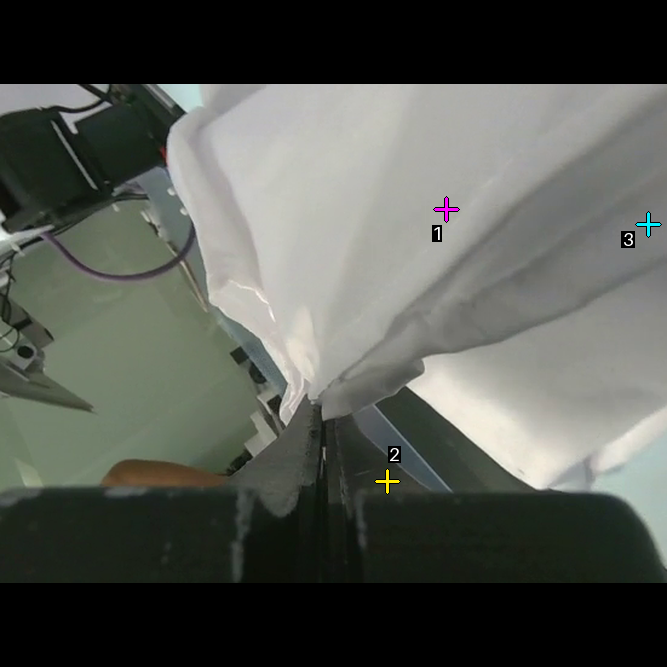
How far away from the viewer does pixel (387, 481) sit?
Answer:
Around 7.9cm.
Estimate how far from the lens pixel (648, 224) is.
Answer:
Maybe 8.2cm.
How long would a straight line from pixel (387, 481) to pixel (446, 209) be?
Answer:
~4.9cm
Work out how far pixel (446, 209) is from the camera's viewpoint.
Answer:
About 8.6cm from the camera.
